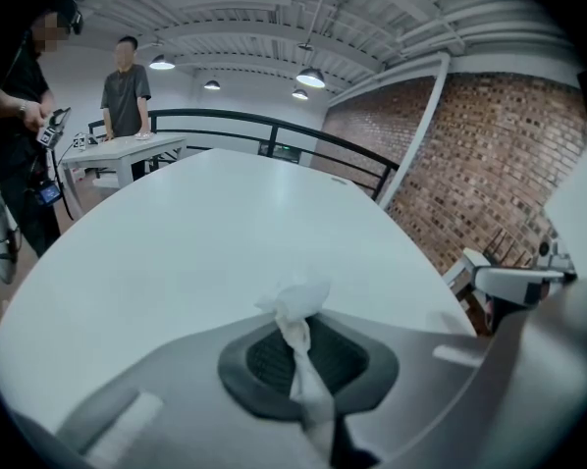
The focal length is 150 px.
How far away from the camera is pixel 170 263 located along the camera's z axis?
4.42 inches

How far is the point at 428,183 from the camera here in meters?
1.140

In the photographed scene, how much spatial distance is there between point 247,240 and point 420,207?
5.763ft

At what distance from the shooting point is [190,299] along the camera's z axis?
0.096 metres

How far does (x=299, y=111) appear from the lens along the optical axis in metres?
4.453

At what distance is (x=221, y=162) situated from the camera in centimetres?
37.1

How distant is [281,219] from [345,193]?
277 millimetres

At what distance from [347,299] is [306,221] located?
13.4 centimetres

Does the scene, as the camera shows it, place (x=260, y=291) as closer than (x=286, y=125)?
Yes

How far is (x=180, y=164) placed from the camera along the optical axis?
0.982 ft

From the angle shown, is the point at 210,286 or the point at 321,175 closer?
the point at 210,286

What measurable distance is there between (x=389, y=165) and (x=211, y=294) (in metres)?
1.996

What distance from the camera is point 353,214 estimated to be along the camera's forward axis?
0.308 meters

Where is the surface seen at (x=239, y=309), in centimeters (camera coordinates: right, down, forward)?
(-4.2, 5.8, 10.3)

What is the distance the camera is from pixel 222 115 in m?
1.089

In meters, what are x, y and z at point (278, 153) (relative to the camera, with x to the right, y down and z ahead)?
(-0.611, -3.226, 5.432)

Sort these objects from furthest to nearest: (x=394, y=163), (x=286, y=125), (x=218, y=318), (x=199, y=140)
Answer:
(x=199, y=140), (x=394, y=163), (x=286, y=125), (x=218, y=318)

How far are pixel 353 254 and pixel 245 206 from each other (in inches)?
6.89

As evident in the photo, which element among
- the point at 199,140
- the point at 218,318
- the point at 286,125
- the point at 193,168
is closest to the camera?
the point at 218,318

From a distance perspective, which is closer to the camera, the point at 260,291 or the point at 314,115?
the point at 260,291

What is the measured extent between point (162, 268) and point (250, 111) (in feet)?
20.157

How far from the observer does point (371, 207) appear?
1.259 ft

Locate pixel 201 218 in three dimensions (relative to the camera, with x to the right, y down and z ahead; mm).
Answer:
(-118, -21, 172)
